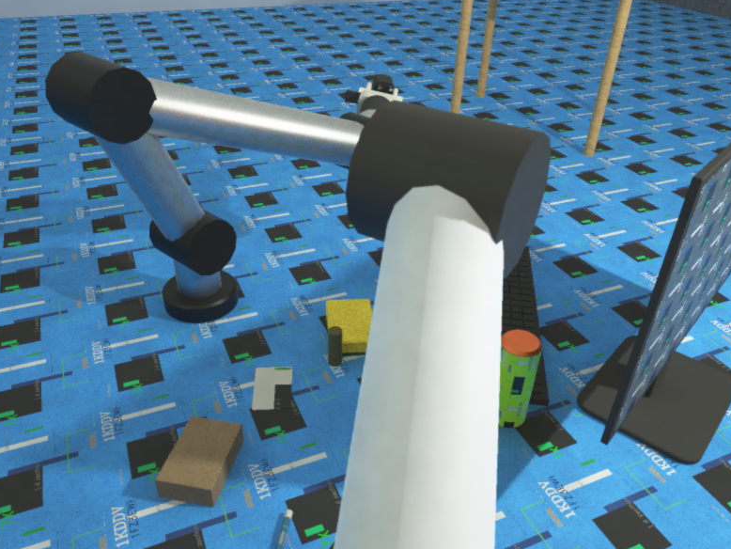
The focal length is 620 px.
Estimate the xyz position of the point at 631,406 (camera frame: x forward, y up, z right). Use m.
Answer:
(0.707, -0.151, 0.304)

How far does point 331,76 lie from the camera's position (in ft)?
7.323

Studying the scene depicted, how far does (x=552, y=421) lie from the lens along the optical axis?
85.5 centimetres

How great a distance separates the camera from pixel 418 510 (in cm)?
24.1

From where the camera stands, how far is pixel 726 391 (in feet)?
2.962

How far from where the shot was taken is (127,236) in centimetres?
123.6

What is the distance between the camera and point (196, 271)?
3.124 ft

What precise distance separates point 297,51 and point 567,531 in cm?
223.4

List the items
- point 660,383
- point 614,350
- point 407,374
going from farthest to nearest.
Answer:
point 614,350 > point 660,383 > point 407,374

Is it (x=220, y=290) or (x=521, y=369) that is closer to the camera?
(x=521, y=369)

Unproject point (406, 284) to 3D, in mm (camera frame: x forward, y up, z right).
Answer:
(306, -5, 20)

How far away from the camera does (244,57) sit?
2.409 meters

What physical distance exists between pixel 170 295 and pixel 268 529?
453 millimetres

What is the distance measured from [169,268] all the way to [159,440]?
0.420m

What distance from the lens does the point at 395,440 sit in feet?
0.851

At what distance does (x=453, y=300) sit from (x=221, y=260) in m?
0.742

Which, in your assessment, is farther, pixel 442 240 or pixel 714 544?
pixel 714 544
